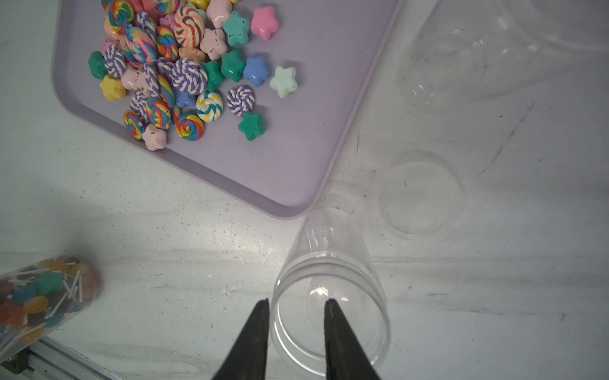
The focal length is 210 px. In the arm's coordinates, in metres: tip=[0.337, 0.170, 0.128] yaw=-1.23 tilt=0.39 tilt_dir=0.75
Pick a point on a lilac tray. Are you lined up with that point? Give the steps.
Lilac tray: at (273, 172)
Where the gripper would land: (316, 234)
Error right in the image ≈ -0.041 m
Error up in the image ≈ 0.055 m
Image right, in the arm's axes = (cos(yaw), sin(yaw)) = (cos(-1.23), sin(-1.23)) = (0.334, -0.942)
Image up, in the arm's axes = (-sin(yaw), cos(yaw)) = (0.942, 0.334)
Move = error right * image right + error up * image up = -0.041 * (0.334, -0.942) + 0.055 * (0.942, 0.334) = (0.038, 0.057) m
Goal = tip + move = (0.337, 0.170) + (0.038, 0.057) = (0.375, 0.227) m
Length of the move = sqrt(0.038^2 + 0.057^2) = 0.069 m
Lined up (within 0.02 m)? 0.069 >= 0.02, so no
